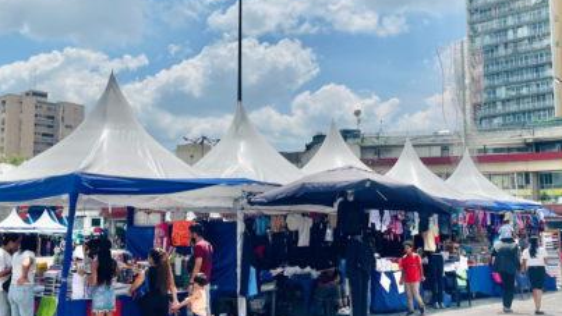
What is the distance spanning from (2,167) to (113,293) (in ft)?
14.6

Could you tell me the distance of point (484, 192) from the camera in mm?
20099

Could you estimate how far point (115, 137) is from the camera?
36.7 ft

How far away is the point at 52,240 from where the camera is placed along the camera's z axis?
53.1m

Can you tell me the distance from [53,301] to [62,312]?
393 mm

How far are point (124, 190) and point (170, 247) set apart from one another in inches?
156

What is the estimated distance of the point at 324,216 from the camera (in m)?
15.0

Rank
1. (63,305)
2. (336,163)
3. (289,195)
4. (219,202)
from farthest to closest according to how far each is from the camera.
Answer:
(336,163) > (219,202) > (289,195) > (63,305)

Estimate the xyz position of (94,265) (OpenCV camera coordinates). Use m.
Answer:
(-2.51, 1.44, 8.77)

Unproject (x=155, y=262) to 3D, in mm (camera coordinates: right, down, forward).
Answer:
(-1779, 1481, 9266)

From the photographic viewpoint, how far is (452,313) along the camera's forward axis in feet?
46.0

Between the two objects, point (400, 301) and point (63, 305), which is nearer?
point (63, 305)

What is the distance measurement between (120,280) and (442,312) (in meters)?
7.53

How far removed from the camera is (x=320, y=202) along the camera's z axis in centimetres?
1225

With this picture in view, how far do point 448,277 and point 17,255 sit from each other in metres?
10.2

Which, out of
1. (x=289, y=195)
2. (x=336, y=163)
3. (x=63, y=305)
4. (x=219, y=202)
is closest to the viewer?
(x=63, y=305)

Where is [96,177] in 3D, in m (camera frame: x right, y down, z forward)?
(-2.65, 0.28, 9.37)

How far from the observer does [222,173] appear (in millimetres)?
13275

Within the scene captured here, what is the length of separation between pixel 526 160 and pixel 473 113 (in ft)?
26.9

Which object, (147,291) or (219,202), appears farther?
(219,202)

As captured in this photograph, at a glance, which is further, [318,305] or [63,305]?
[318,305]

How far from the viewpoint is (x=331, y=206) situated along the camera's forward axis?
13704 mm

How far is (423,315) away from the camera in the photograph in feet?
44.2
